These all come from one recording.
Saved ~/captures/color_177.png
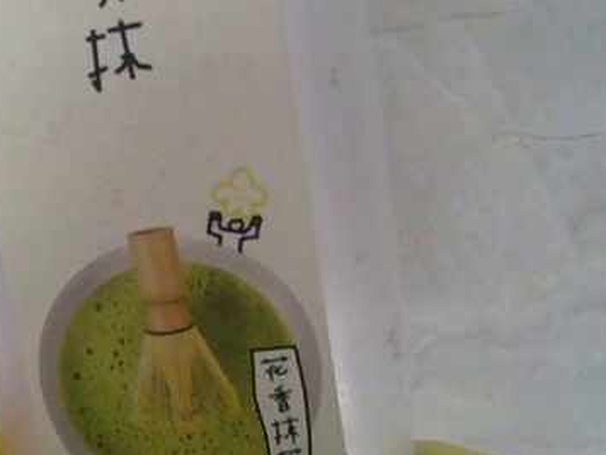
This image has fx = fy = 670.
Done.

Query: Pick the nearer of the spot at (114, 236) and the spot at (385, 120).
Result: spot at (114, 236)
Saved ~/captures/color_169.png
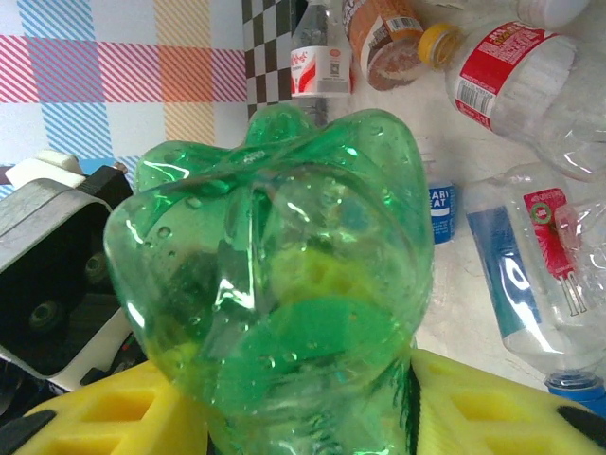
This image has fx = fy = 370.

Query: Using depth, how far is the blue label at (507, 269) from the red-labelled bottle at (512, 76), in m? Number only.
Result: 0.116
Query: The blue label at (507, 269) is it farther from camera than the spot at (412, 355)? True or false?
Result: True
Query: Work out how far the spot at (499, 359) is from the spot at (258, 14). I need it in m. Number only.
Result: 0.515
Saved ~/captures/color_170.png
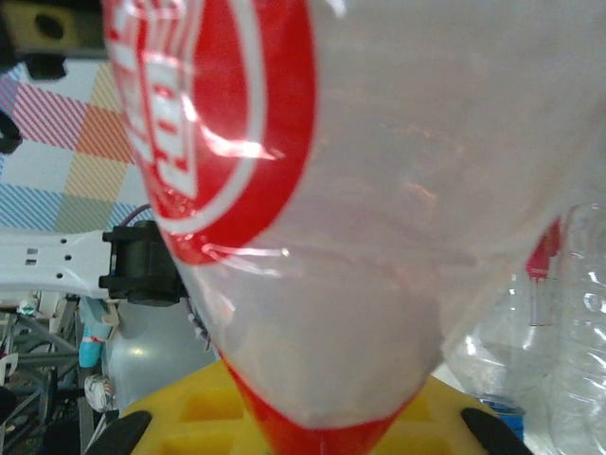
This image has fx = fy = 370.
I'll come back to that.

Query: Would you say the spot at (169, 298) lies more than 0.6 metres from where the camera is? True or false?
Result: False
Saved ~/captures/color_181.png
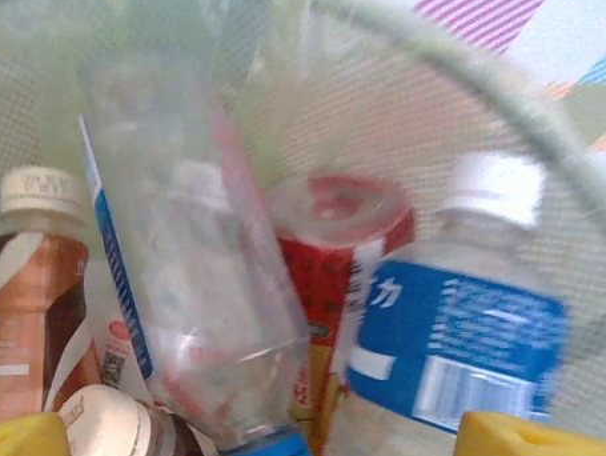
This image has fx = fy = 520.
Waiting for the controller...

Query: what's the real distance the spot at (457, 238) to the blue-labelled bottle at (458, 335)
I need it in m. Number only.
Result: 0.035
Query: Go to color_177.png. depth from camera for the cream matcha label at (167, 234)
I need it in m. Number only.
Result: 0.063
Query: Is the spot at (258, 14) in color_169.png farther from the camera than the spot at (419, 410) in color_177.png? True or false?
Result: True
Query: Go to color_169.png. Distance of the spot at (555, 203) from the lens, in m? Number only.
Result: 0.221
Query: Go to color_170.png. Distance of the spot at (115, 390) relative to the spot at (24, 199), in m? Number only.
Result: 0.400
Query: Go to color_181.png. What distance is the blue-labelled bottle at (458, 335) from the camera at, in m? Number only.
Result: 0.151
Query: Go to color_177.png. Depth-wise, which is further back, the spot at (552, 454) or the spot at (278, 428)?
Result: spot at (552, 454)
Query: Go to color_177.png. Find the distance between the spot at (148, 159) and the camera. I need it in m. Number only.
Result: 0.062
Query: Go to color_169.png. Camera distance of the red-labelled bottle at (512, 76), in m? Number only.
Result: 0.208
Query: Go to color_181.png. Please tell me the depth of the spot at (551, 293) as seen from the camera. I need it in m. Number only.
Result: 0.161
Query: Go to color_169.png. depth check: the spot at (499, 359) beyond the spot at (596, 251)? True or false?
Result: True
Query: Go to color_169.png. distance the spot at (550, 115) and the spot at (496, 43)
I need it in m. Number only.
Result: 0.055
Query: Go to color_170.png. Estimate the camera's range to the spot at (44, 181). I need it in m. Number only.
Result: 0.607
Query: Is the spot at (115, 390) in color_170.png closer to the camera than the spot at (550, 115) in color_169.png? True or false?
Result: False
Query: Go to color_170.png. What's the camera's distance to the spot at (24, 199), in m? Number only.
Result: 0.609
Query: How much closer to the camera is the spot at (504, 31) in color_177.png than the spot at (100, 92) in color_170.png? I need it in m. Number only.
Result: 0.386
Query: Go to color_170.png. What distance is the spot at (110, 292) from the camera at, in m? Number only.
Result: 0.367
